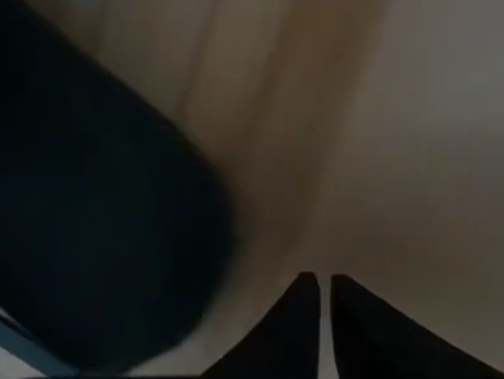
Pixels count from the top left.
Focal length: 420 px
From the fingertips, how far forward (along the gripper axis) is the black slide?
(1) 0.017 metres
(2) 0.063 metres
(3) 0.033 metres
(3) 0.033 metres
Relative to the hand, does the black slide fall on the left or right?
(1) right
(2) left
(2) left
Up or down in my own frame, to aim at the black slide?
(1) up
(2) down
(1) up
